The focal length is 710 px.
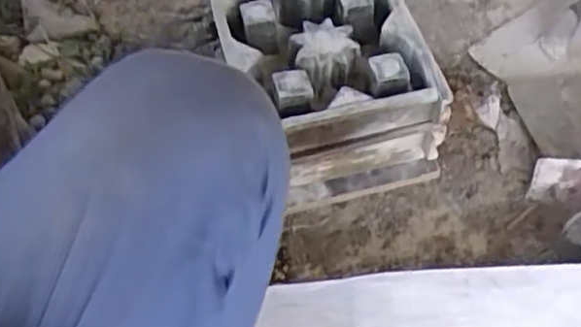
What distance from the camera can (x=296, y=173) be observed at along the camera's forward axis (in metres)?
0.828

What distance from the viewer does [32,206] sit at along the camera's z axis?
0.368m

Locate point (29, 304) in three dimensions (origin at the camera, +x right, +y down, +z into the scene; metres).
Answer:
(-0.131, 0.070, 0.366)

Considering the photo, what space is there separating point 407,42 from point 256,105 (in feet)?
1.527

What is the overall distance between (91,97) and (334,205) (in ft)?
1.623

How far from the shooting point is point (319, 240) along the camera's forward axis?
0.826 meters

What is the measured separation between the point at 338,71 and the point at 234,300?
44.8 cm

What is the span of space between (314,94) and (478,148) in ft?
0.824

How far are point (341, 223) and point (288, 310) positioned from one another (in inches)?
6.07

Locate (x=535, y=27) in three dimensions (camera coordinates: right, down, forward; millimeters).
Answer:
(351, -194, 1001)

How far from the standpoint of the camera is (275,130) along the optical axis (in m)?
0.405

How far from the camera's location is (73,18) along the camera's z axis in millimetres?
1005

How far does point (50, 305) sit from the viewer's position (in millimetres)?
365

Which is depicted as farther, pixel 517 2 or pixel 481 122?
pixel 517 2

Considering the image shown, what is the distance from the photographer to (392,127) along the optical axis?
79.9 centimetres

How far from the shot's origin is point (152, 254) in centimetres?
36.5

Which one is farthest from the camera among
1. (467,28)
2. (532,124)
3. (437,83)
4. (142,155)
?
(467,28)

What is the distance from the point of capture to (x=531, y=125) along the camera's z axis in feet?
2.936

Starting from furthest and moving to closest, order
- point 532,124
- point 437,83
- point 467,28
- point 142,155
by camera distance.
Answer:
1. point 467,28
2. point 532,124
3. point 437,83
4. point 142,155

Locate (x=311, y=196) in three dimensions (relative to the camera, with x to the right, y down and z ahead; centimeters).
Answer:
(2.4, 3.8, 82.8)

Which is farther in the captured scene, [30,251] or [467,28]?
[467,28]

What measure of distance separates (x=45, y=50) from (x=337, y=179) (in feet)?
1.449
